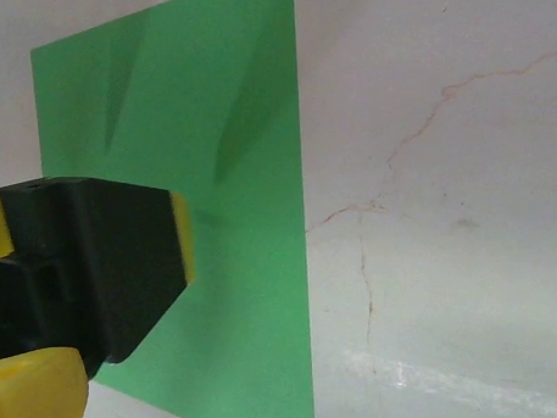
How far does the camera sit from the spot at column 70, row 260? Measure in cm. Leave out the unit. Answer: 14.6
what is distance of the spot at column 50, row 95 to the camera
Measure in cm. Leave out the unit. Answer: 28.4
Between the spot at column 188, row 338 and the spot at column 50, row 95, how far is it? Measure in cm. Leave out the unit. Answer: 16.3
